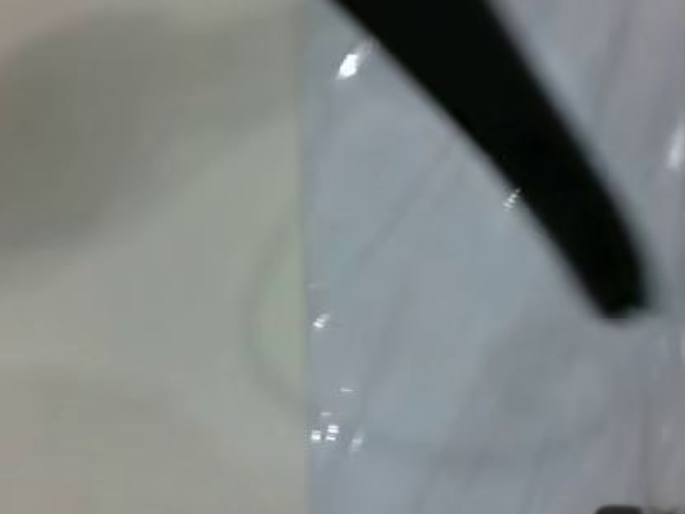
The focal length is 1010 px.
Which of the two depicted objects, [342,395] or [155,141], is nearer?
[342,395]

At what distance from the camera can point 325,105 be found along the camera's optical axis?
35.3 centimetres

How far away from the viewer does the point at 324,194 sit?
13.26 inches

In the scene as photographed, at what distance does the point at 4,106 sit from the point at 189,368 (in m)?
0.18

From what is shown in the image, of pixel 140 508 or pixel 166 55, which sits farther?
pixel 166 55

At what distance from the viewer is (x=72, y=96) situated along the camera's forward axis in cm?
42.1

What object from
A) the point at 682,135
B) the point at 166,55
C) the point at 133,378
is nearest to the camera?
the point at 682,135

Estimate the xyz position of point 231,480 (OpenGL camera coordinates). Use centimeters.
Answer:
(-3.4, -6.9, -30.7)

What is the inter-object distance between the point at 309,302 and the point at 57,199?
13.4 centimetres

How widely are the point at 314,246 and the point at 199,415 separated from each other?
67mm

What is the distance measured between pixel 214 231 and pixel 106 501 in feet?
0.33

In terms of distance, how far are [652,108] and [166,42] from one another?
0.649 ft

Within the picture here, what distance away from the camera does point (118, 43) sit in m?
0.42

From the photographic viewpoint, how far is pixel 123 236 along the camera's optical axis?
373 millimetres

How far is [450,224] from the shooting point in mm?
309

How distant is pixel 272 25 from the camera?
381mm

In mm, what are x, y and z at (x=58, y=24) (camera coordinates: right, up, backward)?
(-125, 103, -446)

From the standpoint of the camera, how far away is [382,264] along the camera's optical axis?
315 mm

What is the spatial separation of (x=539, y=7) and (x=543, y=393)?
0.421 ft

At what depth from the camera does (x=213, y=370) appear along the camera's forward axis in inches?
12.90

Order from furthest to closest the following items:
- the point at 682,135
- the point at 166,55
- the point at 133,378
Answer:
the point at 166,55, the point at 133,378, the point at 682,135

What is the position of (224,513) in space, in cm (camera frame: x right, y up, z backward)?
(-3.6, -7.8, -30.3)

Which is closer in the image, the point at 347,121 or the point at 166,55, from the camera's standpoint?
the point at 347,121
